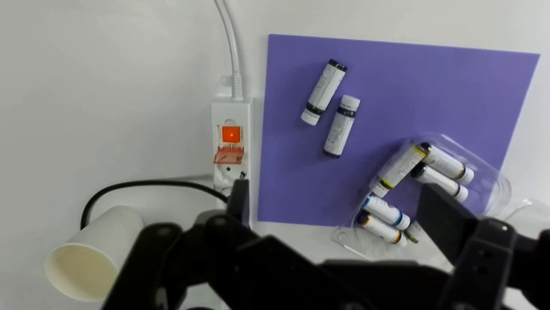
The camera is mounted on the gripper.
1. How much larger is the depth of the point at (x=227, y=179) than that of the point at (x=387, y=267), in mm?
311 mm
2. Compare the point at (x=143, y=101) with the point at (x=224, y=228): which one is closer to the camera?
the point at (x=224, y=228)
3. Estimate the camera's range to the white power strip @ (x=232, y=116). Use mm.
373 mm
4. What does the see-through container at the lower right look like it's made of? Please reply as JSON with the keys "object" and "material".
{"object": "see-through container", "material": "clear plastic"}
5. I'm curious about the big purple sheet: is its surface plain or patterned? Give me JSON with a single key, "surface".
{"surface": "plain"}
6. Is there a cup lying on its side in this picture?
Yes, a pale one.
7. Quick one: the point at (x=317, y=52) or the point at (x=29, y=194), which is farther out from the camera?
the point at (x=29, y=194)
